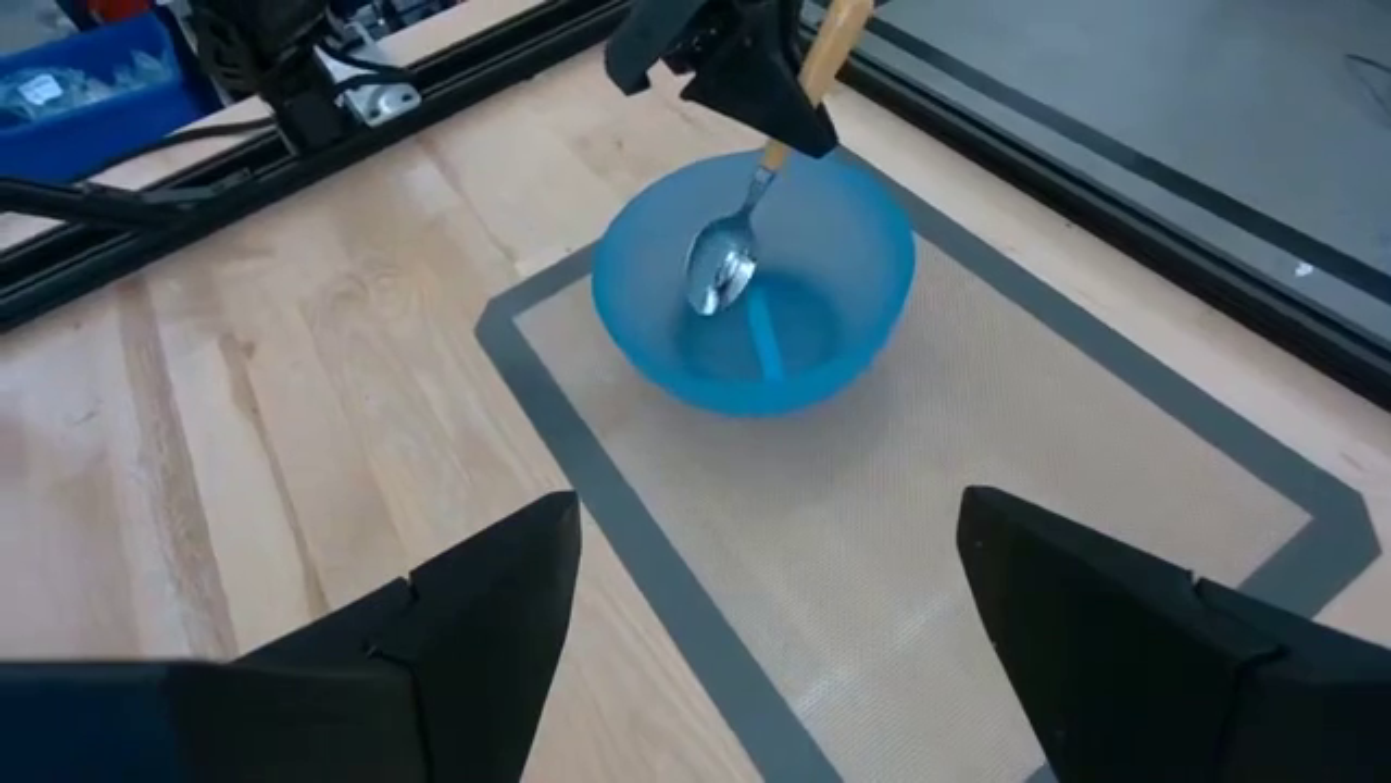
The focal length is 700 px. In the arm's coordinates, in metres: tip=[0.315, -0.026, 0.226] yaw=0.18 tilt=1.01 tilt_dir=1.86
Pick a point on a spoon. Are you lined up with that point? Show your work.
Spoon: pixel (737, 240)
Going straight down, the gripper lands at: (821, 763)
Gap right in the image ≈ -0.021 m
Gap up in the image ≈ 0.285 m
Image right, in the arm's axes = (cos(yaw), sin(yaw)) = (cos(0.18), sin(0.18)) = (0.984, 0.179)
Image up, in the arm's axes = (-sin(yaw), cos(yaw)) = (-0.179, 0.984)
Move = gap right × image right + gap up × image up = -0.021 × (0.984, 0.179) + 0.285 × (-0.179, 0.984) = (-0.072, 0.277) m
Target = tip + move = (0.315, -0.026) + (-0.072, 0.277) = (0.243, 0.251) m
Distance to move = √((-0.072)² + 0.277²) = 0.286 m
Lined up (within 0.02 m)? 0.286 ≥ 0.02, so no
